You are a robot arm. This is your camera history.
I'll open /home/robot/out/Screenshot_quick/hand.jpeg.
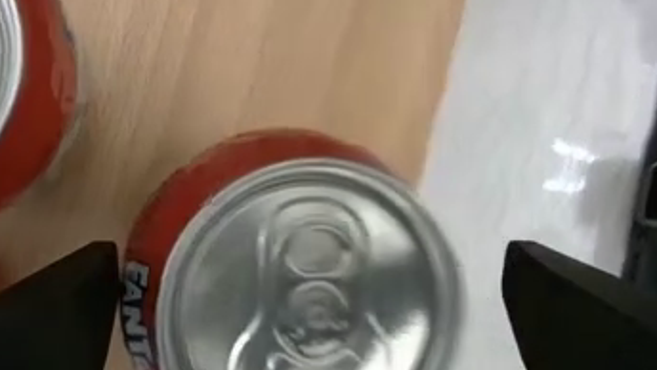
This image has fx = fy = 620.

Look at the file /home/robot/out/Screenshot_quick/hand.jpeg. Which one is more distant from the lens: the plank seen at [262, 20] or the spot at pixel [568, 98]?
The spot at pixel [568, 98] lies farther out.

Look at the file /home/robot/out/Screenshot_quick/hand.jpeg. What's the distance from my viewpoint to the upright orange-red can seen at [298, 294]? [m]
Estimated at 0.108 m.

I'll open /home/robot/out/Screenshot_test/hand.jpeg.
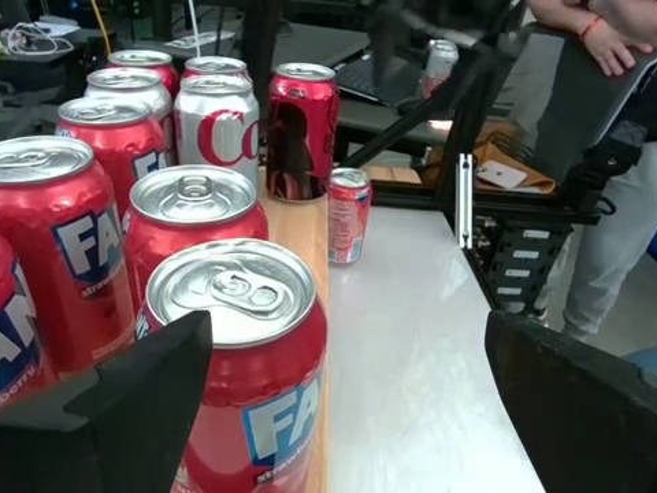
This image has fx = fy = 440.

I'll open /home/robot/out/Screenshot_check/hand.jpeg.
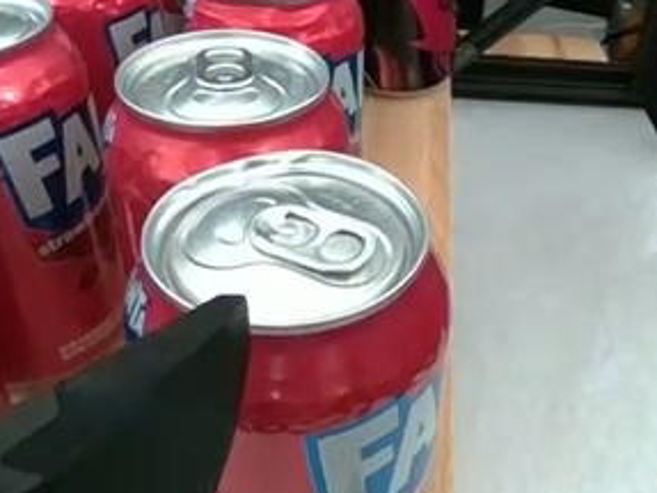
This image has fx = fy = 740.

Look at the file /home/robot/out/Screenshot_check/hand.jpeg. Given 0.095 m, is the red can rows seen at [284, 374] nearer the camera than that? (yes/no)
no

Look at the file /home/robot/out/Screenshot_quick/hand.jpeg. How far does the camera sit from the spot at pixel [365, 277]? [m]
Approximately 0.112 m.

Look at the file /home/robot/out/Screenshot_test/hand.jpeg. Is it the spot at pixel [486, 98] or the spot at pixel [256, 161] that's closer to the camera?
Going with the spot at pixel [256, 161].

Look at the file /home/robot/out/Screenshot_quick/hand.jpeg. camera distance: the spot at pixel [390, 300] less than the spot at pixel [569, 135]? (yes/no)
yes

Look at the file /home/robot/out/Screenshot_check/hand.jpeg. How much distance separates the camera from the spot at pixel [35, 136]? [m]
Around 0.216 m.

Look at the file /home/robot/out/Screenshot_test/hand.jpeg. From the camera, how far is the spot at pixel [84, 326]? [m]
Around 0.229 m.

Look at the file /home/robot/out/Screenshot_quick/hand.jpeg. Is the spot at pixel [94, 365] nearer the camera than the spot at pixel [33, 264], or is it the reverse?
The spot at pixel [94, 365] is nearer.

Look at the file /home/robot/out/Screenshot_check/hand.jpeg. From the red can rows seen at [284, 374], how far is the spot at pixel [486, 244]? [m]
They're about 0.462 m apart.

